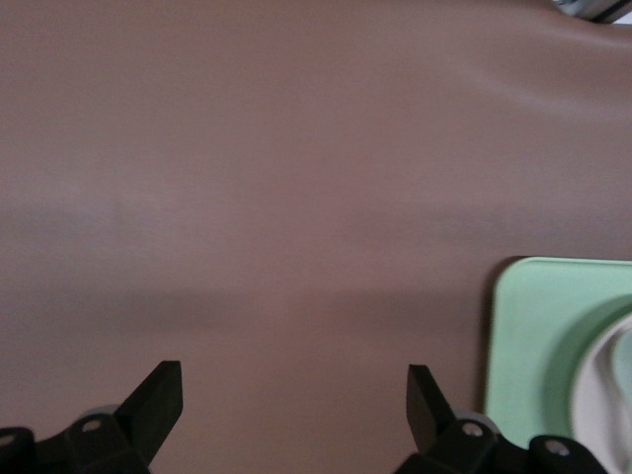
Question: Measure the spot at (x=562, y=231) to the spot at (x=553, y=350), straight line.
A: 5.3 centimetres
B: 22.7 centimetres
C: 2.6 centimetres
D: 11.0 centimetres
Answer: D

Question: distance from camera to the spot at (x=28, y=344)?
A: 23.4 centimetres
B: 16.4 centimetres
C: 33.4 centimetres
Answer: C

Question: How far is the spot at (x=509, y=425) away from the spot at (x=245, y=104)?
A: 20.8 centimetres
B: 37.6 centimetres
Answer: B

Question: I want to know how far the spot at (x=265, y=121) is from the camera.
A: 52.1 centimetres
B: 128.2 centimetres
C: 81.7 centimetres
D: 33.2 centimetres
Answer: D

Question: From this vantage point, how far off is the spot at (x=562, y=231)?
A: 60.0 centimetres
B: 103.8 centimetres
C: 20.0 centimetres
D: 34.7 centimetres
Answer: D

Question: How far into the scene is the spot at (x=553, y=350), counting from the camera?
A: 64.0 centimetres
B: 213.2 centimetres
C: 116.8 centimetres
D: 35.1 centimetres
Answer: D

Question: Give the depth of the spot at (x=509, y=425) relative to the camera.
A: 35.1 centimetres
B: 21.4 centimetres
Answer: A

